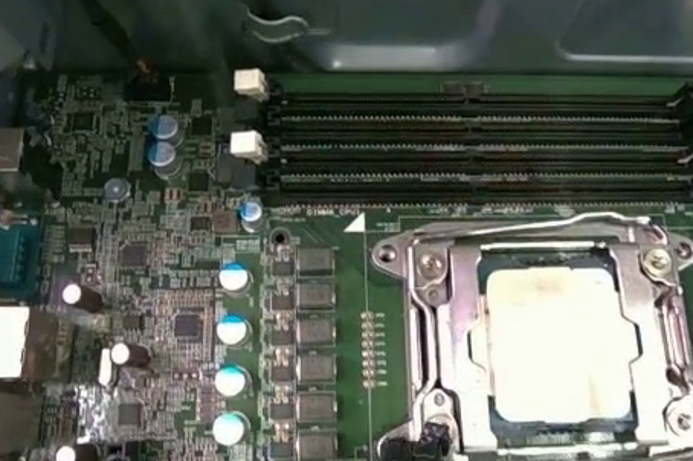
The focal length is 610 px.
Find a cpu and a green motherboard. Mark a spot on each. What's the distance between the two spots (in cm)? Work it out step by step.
Cpu: pixel (557, 333), depth ≈ 17.5 cm
Green motherboard: pixel (161, 254), depth ≈ 18.2 cm
Offset in the image plane ≈ 11.9 cm
Depth offset = 18.2 − 17.5 = 0.7 cm
Straight-line distance = √(offset in the image plane² + depth offset²) = √(11.9² + 0.7²) = 11.9 cm
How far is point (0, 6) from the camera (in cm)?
13.4
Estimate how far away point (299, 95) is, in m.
0.195
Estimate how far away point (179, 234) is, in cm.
18.4
